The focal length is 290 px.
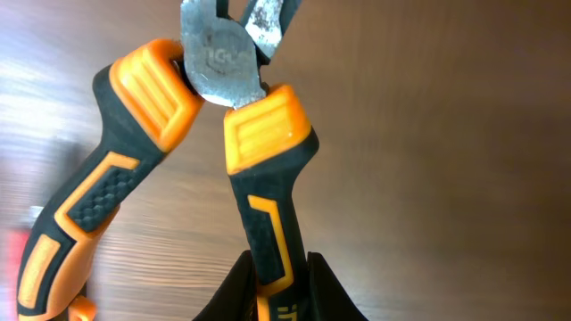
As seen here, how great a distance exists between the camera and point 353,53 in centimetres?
23.1

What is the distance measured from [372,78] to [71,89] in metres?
0.236

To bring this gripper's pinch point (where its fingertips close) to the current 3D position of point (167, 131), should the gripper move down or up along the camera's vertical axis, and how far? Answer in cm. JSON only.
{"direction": "up", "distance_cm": 4.1}

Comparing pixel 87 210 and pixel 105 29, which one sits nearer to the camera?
pixel 87 210

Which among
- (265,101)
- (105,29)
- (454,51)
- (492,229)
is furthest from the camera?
(492,229)

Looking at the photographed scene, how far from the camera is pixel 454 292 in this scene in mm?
265

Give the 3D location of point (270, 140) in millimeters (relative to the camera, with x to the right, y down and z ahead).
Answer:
(-3, -4, 67)

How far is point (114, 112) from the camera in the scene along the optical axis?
63mm

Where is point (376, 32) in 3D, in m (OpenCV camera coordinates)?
(0.075, -0.102, 0.231)

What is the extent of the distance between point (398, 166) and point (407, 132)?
0.097 feet

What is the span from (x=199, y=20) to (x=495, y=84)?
0.271 m

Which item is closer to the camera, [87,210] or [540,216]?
[87,210]

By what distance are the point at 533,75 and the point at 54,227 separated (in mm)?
332

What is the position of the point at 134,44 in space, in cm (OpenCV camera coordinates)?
(-11.3, -8.8, 21.9)

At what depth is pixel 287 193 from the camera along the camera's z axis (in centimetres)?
7.0

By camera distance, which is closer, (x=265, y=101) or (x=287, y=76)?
(x=265, y=101)

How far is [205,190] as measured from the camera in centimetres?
23.7

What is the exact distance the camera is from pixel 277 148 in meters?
0.067

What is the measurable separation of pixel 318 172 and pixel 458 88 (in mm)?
137

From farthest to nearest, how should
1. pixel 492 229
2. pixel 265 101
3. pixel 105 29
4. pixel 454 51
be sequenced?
pixel 492 229 > pixel 454 51 > pixel 105 29 > pixel 265 101

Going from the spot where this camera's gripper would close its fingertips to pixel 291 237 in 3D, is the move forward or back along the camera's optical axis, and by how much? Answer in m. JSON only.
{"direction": "back", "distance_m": 0.021}

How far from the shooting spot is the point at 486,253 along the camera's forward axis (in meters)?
0.262

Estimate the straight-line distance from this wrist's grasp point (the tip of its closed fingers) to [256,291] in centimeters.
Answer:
1.9

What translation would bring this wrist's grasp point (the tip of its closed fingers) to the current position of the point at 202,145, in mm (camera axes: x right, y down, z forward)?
(-64, -46, 138)

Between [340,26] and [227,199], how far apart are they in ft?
0.544

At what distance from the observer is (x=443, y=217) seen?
0.255m

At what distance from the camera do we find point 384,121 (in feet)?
0.788
